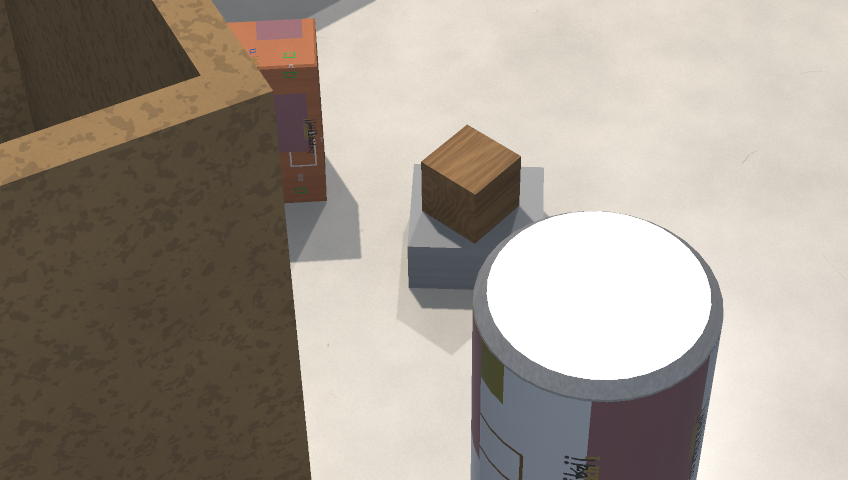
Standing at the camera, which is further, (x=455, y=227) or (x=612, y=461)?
(x=455, y=227)

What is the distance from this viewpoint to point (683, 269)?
540mm

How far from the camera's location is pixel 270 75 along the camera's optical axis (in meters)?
0.663

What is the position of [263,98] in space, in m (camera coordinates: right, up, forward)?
(-0.038, 0.034, 0.433)

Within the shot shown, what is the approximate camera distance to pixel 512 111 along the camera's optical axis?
0.748 m

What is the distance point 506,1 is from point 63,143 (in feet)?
1.318

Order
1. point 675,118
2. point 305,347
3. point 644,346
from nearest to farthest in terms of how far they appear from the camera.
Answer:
point 644,346 → point 305,347 → point 675,118

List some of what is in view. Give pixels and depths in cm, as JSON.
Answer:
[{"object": "cube", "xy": [470, 183], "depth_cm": 65.1}]

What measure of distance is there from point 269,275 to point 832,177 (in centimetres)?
31.8

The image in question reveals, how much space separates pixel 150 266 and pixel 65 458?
0.225 ft

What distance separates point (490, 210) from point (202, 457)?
18.5 centimetres

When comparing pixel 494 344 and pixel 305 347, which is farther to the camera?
pixel 305 347

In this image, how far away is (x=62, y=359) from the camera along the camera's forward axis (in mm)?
461

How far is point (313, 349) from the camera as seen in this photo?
0.663m

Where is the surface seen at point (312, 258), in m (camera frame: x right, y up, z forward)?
(-0.043, -0.007, 0.694)

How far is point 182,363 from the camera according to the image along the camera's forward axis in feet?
1.589

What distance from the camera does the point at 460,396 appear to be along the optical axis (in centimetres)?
64.7

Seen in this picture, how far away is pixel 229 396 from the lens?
0.503 metres
